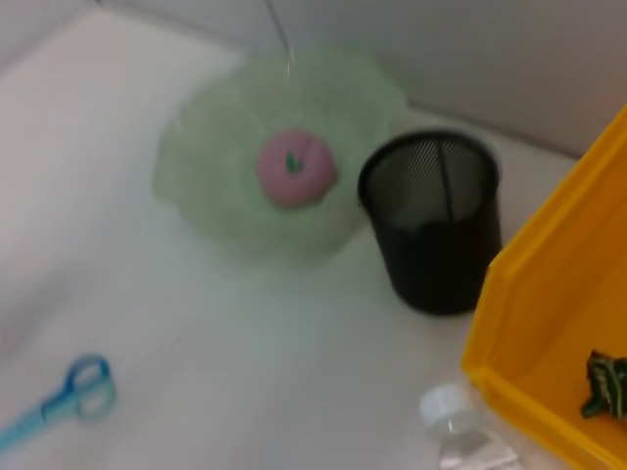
Prompt: Is distance camera to the surface at <450, 406> smaller than 200 mm? Write 1 for yes and 0 for no.
Response: 0

Prompt: How far is the surface at <43, 86> from me, looking through this camera? Tell me briefly.
Response: The surface at <43, 86> lies at roughly 742 mm from the camera.

Prompt: So how far is the surface at <308, 182> from the surface at <24, 206>? Tell me briefly.
Response: Going straight from the surface at <308, 182> to the surface at <24, 206> covers 316 mm.

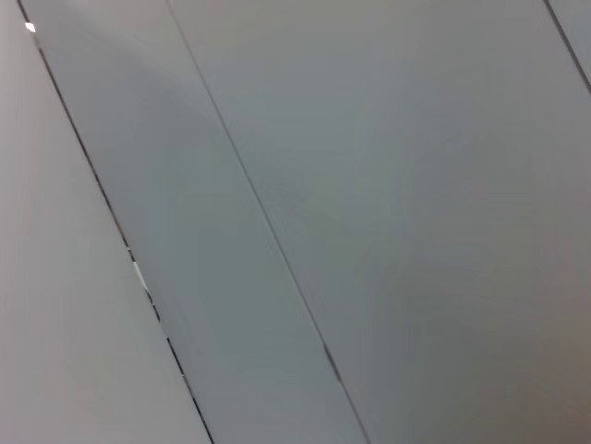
Prompt: Is distance camera to the surface at <357, 239> smaller than 400 mm? Write 1 for yes and 0 for no.
Response: 0

Prompt: How far is the surface at <168, 259> from me, looking through this camera? Tell me briefly.
Response: The surface at <168, 259> lies at roughly 919 mm from the camera.

Prompt: So how far is the surface at <30, 184> from the surface at <357, 239>? Tell me briefly.
Response: Going straight from the surface at <30, 184> to the surface at <357, 239> covers 636 mm.

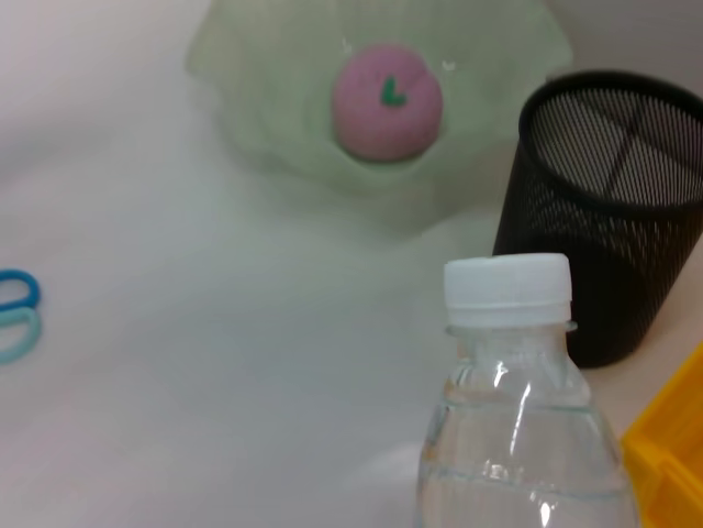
Prompt: Is distance camera to the surface at <236, 168> smaller than 650 mm? Write 1 for yes and 0 for no.
Response: 1

Prompt: How far is the surface at <37, 90> from me, looking through this camera? Tell me briefly.
Response: The surface at <37, 90> lies at roughly 447 mm from the camera.

Prompt: So how far is the surface at <152, 341> from the surface at <620, 360>? Tell me briefly.
Response: Going straight from the surface at <152, 341> to the surface at <620, 360> covers 222 mm.

